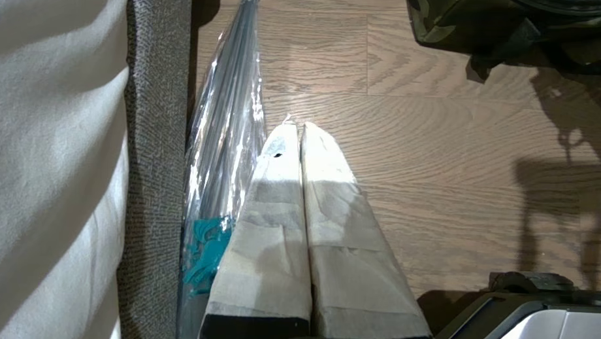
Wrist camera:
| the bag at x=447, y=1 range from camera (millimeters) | 582 |
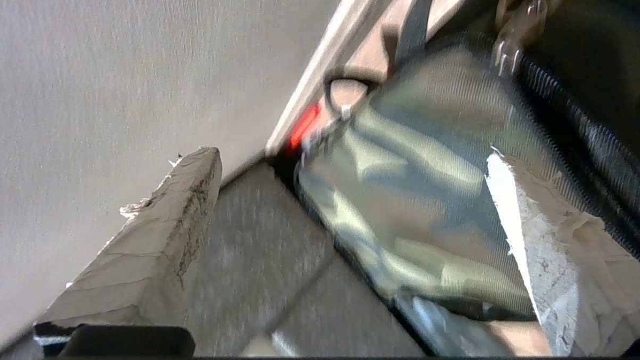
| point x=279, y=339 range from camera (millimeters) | 669 |
